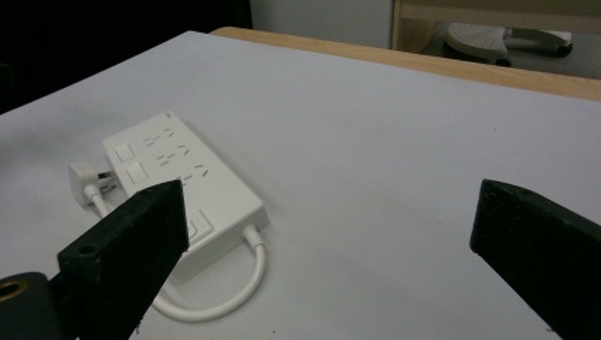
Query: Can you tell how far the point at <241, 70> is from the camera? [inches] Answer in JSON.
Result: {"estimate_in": 19.4}
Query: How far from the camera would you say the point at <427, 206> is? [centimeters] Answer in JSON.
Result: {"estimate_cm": 25.2}
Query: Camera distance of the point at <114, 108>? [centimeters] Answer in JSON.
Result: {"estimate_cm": 45.2}
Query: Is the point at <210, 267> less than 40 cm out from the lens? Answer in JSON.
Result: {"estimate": true}
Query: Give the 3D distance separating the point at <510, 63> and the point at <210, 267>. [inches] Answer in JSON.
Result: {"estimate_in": 69.9}
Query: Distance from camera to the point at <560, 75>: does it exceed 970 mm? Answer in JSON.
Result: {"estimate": false}
